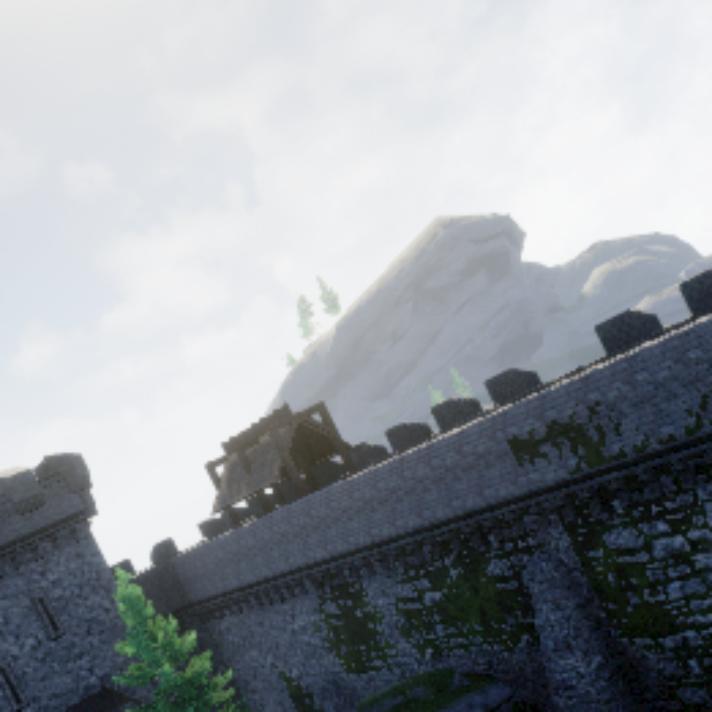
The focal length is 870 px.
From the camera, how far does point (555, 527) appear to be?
85.8 ft

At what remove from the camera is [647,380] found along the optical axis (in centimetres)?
2232

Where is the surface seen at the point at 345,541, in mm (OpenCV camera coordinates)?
(-458, 7359, 32848)

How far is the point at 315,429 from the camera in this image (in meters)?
37.1

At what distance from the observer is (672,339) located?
21614 millimetres

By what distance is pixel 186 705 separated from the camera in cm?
3080

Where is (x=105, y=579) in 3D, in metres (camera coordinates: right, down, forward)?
(-11.99, 10.87, 39.83)

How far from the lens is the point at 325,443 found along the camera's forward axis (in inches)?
1500

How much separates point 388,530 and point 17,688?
1851cm

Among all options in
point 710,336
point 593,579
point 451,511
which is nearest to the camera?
point 710,336

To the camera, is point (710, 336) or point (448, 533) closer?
point (710, 336)

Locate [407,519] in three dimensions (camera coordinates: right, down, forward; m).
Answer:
(1.77, 5.92, 29.98)

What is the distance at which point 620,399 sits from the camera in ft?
75.4

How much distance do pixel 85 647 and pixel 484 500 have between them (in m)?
21.6

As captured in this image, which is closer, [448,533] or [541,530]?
[541,530]

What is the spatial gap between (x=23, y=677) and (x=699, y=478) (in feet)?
95.8

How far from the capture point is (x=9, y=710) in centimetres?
3516

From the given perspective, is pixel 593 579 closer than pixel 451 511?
Yes

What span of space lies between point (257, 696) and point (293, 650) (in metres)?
5.80

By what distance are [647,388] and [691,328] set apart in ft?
6.32

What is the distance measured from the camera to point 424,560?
30.6 meters

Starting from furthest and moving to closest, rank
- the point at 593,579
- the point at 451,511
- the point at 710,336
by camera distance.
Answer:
1. the point at 451,511
2. the point at 593,579
3. the point at 710,336

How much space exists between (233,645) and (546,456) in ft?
79.9
